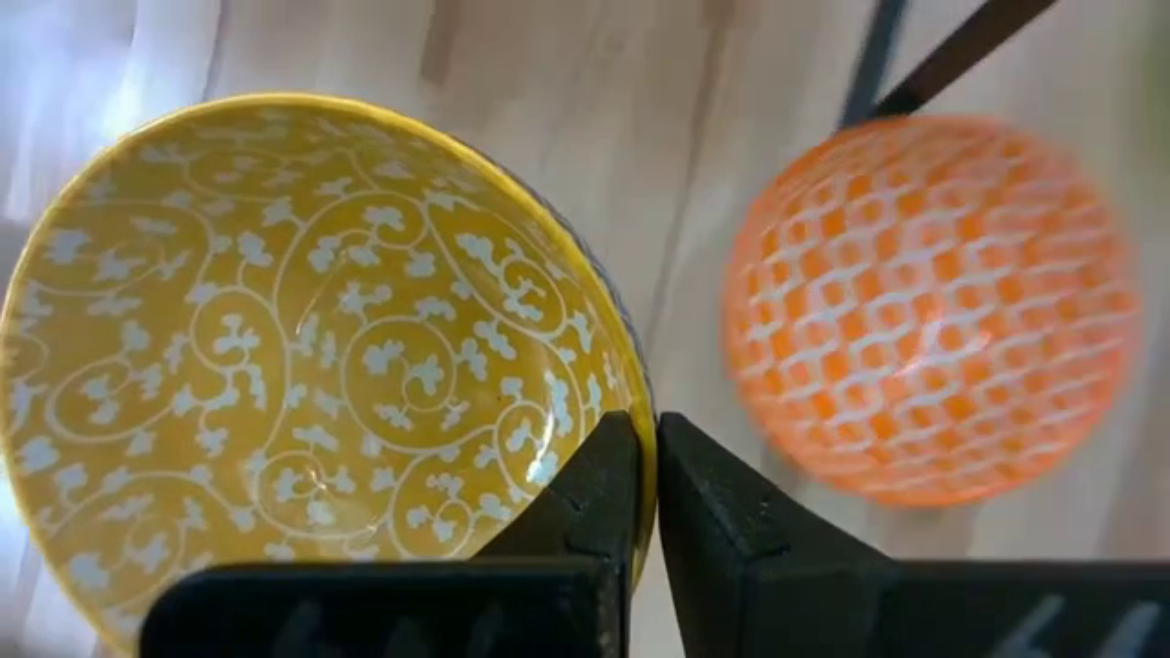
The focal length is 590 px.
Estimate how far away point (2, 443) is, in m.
0.111
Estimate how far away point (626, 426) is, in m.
0.097
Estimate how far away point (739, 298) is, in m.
0.195
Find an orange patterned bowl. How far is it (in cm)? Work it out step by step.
Location: (977, 329)
Edges: (930, 117), (930, 505)
Size in pixels = 505 - 117 = 388 px
Actual size ≈ 11.9 cm
Depth = focal length × actual size / size in pixels = 590 × 11.9 / 388 = 18.1 cm
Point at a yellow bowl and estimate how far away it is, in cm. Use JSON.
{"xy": [322, 359], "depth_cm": 14.4}
